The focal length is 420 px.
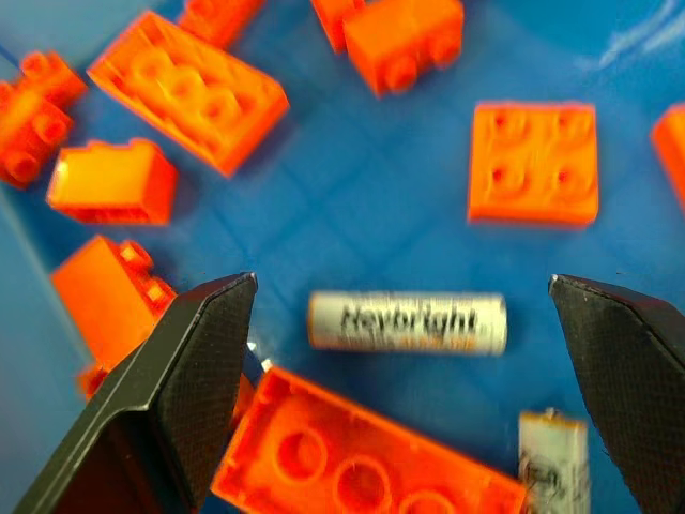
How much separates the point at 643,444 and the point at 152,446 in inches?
3.08

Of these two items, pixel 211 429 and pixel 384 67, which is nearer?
pixel 211 429

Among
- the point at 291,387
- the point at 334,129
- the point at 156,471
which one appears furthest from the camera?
the point at 334,129

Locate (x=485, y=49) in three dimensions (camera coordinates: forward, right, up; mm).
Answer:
(135, 48, 67)

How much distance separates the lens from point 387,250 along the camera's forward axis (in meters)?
0.121

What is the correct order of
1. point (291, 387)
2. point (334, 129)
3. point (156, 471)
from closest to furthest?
point (156, 471) → point (291, 387) → point (334, 129)

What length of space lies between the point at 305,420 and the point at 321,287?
0.124 ft

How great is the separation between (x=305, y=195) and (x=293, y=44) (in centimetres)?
5.9

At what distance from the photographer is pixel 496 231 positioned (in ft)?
0.381

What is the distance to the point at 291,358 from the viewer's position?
0.373ft

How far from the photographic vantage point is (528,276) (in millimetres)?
111

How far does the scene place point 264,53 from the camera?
5.87 inches

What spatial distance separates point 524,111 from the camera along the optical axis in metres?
0.117

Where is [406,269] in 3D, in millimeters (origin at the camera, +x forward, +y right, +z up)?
(117, 19, -3)

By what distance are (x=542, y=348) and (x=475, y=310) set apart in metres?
0.020

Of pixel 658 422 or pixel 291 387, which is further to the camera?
pixel 291 387

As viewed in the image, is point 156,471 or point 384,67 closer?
point 156,471

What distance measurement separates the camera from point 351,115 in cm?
13.7

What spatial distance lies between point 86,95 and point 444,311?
0.148 meters

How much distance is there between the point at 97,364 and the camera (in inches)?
4.19

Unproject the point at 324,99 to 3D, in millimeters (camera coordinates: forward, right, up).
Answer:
(140, -4, 53)

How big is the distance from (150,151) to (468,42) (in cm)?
10.7

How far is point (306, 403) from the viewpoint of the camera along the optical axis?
9.6 cm
